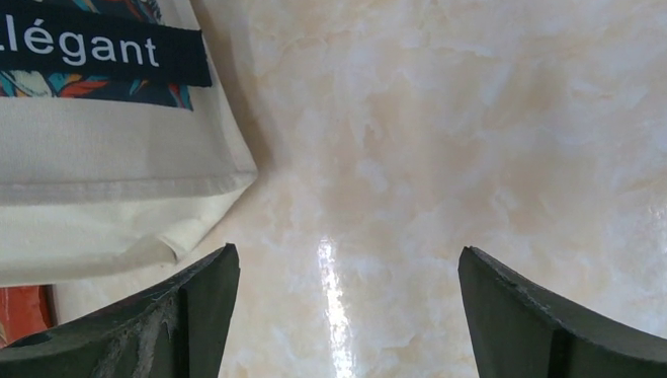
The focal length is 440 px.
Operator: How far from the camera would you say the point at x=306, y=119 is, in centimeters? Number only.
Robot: 29.4
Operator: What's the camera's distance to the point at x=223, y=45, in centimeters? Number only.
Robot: 33.0
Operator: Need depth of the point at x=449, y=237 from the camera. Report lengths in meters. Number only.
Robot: 0.246
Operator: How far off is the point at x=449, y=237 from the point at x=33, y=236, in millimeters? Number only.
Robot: 253
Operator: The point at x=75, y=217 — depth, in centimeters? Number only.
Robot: 27.0
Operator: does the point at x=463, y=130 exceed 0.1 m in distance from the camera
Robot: Yes.
